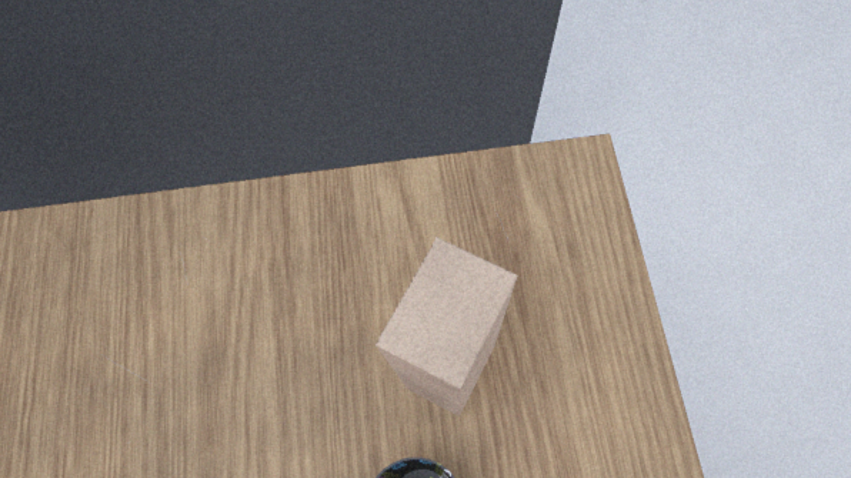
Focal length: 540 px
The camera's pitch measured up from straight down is 23°.
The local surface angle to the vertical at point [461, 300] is 90°.
